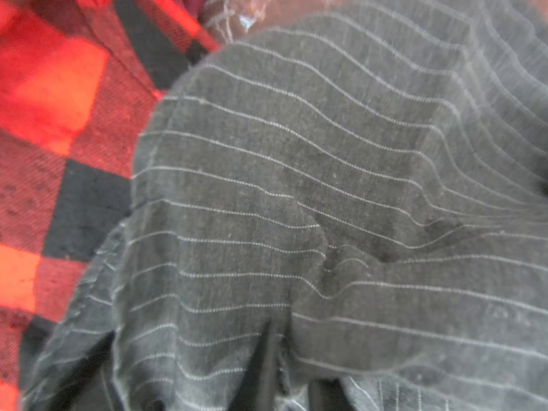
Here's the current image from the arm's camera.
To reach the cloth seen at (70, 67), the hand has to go left.
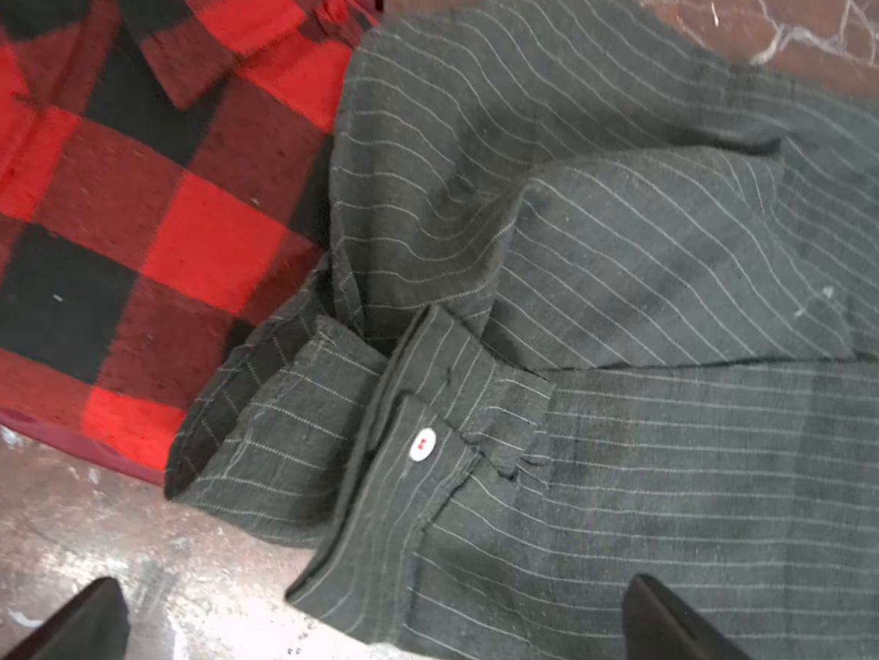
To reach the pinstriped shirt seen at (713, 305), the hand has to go right.
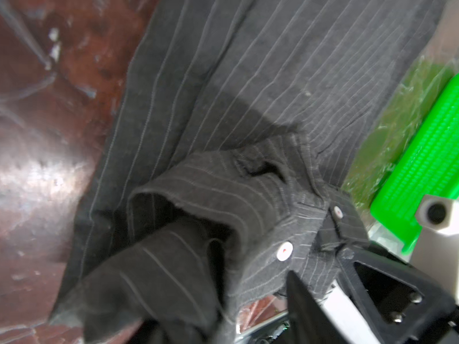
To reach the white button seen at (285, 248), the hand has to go right.
